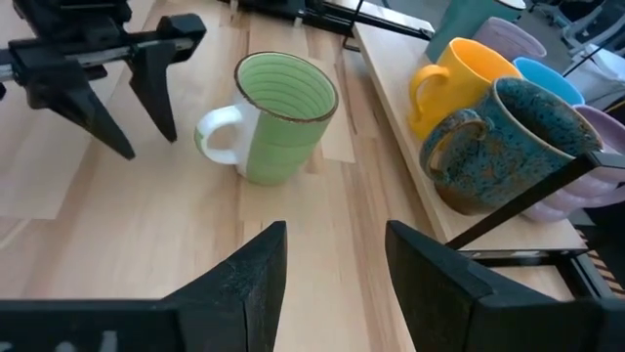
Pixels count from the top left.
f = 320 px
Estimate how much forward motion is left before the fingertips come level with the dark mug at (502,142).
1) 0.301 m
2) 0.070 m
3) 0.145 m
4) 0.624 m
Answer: 3)
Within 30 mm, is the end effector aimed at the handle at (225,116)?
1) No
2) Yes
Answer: 1)
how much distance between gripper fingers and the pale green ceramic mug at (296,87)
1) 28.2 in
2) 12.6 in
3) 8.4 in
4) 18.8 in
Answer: 3)
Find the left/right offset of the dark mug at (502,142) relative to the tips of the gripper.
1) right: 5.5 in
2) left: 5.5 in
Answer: 1)
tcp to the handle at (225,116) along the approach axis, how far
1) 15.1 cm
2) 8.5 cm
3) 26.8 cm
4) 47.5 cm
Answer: 1)
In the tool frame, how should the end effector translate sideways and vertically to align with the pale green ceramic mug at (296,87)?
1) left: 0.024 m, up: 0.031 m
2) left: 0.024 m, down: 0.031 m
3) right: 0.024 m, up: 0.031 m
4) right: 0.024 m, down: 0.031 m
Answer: 1)
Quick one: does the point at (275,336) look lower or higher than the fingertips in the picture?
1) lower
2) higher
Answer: 1)
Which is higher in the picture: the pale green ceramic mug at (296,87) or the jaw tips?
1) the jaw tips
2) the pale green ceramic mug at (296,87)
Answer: 2)
